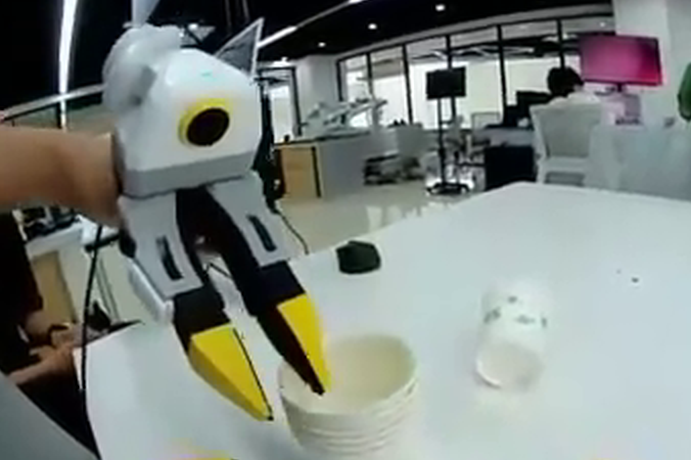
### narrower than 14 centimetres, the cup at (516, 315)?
Yes.

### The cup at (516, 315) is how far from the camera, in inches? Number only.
14.1

